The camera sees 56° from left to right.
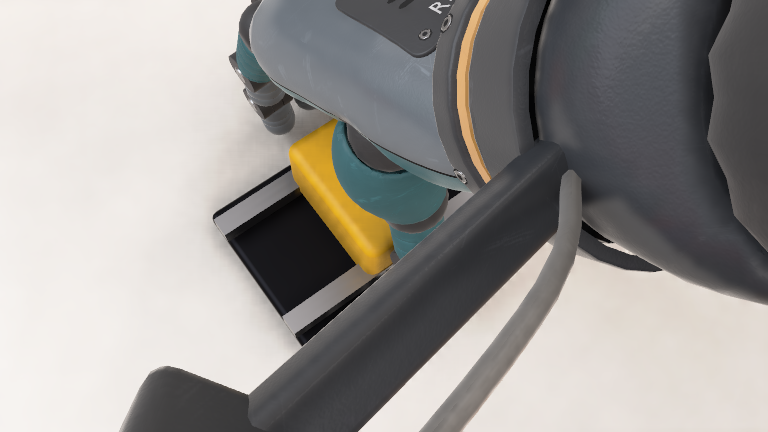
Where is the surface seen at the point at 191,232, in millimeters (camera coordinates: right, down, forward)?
(-79, 7, 296)

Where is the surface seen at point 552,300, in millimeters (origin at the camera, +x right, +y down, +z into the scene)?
(20, 10, 85)

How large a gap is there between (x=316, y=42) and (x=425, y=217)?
0.07 meters

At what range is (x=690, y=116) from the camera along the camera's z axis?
3.82 inches

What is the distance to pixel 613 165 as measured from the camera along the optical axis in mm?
104

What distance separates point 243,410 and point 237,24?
0.28 metres

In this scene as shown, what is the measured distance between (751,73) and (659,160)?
2.7cm

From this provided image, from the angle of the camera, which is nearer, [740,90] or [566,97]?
[740,90]

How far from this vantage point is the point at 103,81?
1.053ft

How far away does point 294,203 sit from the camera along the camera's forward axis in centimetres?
29.4

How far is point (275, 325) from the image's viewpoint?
0.28 metres

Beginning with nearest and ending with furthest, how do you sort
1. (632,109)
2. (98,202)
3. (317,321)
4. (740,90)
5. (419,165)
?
(740,90), (632,109), (419,165), (317,321), (98,202)

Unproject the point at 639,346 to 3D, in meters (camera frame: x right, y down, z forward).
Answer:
(0.101, 0.052, 0.285)

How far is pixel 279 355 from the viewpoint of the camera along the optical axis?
279 millimetres

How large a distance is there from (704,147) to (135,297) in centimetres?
23.9

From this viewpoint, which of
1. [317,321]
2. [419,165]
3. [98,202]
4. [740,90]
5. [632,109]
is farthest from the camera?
[98,202]

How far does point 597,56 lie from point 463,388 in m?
0.05

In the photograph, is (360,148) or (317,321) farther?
(317,321)

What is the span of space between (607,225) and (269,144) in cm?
22.1

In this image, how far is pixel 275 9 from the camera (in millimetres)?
196

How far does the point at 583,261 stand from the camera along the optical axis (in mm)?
298

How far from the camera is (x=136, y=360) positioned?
0.28 m

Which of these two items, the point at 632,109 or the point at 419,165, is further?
the point at 419,165
